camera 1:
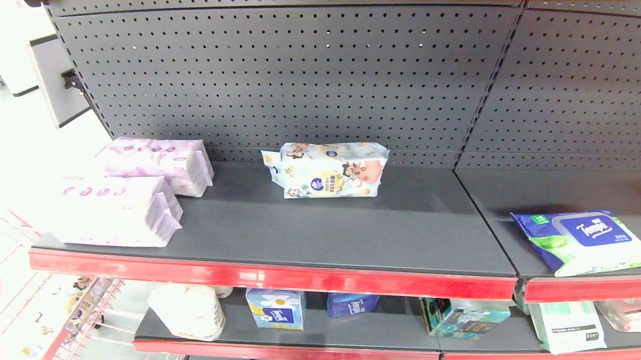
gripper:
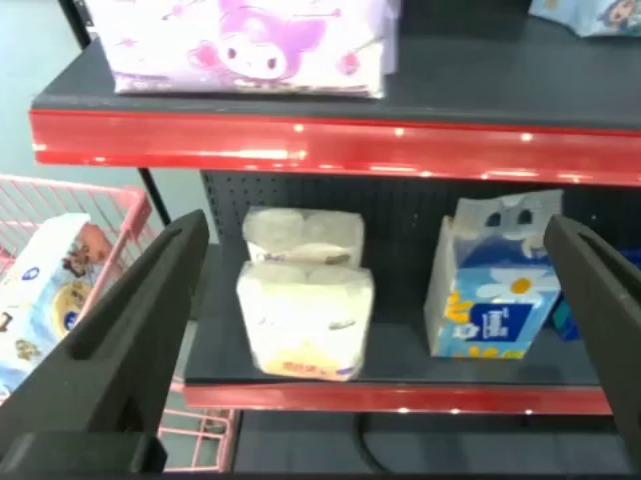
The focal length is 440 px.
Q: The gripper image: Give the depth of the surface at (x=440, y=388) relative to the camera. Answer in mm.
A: 606
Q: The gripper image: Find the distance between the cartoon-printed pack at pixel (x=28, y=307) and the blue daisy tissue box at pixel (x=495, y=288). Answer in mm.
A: 525
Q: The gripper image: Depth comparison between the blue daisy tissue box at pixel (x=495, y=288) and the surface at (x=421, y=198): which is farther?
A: surface at (x=421, y=198)
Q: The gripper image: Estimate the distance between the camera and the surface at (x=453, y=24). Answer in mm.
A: 447
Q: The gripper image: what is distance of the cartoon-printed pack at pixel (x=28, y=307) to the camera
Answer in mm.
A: 502
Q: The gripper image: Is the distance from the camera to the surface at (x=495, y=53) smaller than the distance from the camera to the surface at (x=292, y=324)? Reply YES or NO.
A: YES
